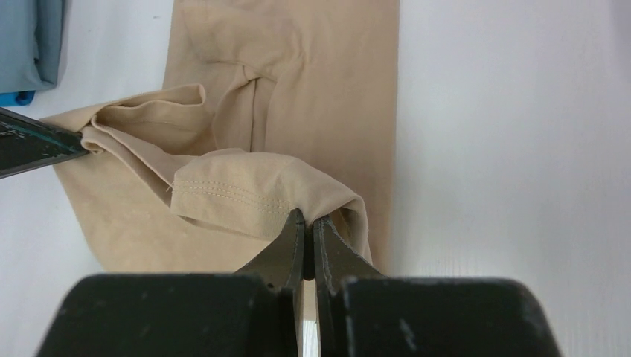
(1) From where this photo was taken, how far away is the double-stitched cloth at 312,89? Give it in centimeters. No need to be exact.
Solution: 30 centimeters
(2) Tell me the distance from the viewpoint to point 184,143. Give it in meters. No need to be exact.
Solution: 0.25 meters
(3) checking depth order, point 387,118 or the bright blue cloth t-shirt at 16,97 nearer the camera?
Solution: Point 387,118
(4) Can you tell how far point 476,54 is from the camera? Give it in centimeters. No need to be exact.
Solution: 27 centimeters
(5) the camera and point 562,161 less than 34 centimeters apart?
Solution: Yep
